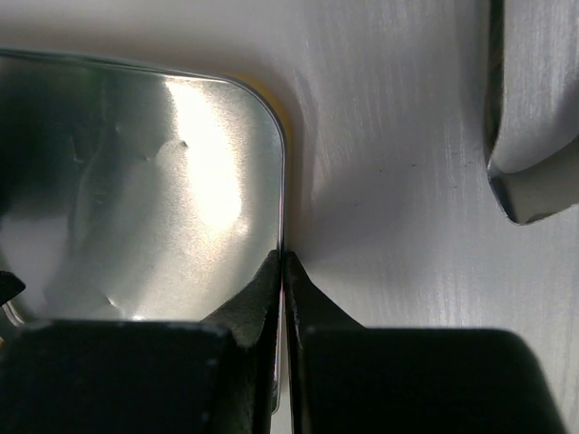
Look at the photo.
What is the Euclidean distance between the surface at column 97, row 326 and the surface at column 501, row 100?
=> 10.0cm
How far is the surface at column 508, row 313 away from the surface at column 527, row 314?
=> 0.5cm
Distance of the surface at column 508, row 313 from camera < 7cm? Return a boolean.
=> False
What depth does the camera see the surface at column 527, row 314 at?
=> 12.0cm
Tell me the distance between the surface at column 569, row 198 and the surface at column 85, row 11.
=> 16.2cm
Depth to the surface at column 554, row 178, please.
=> 9.6cm
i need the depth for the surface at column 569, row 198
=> 9.6cm
